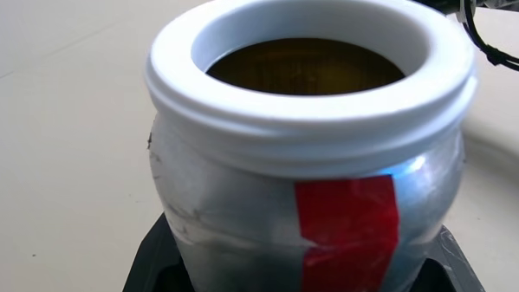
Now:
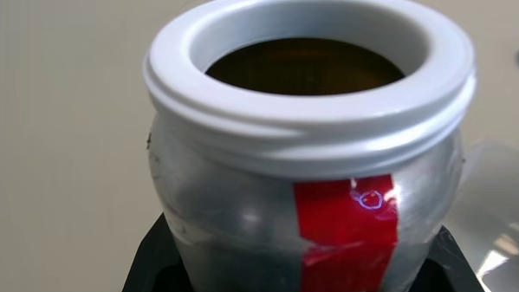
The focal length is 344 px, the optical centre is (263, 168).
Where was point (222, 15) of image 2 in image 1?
moved
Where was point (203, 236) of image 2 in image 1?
on the gripper
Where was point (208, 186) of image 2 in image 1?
moved
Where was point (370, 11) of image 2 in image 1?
moved
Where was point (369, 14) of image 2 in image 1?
moved
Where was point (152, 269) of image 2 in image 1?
on the gripper
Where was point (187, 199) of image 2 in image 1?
on the gripper
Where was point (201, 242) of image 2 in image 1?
on the gripper
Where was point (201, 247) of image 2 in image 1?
on the gripper
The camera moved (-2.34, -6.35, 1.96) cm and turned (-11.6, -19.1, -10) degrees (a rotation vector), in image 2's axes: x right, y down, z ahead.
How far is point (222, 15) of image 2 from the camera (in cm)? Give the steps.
Match in image 1: it moved, so can't triangulate
Depth by eye ≈ 8.1 cm
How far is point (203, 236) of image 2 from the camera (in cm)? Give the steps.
Match in image 1: it moves with the camera, so can't triangulate
Depth by eye ≈ 6.5 cm
